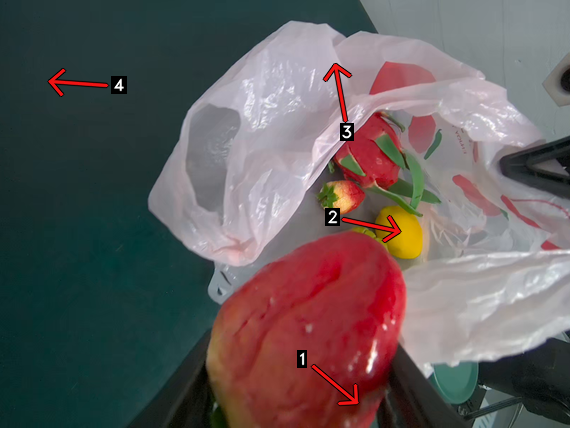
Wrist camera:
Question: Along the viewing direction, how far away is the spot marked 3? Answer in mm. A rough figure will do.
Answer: 191 mm.

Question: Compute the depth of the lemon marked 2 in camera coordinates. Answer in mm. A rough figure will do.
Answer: 348 mm.

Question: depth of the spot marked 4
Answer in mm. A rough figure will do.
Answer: 259 mm.

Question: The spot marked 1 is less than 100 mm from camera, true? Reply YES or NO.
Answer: YES.

